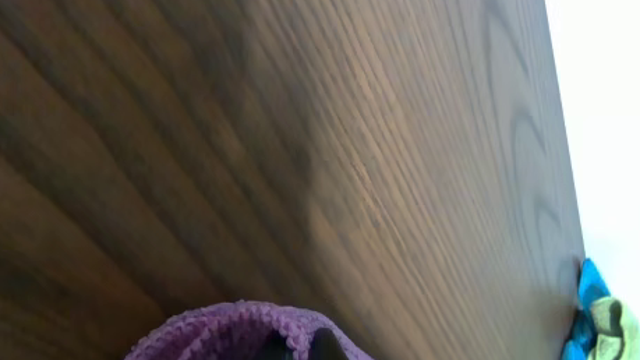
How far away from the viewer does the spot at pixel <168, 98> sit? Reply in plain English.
The depth is 11.2 cm.
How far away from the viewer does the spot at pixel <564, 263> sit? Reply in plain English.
The depth is 50.4 cm.
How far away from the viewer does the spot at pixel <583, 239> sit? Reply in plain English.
The depth is 59.9 cm.
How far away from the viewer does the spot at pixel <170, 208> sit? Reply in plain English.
The depth is 11.6 cm.
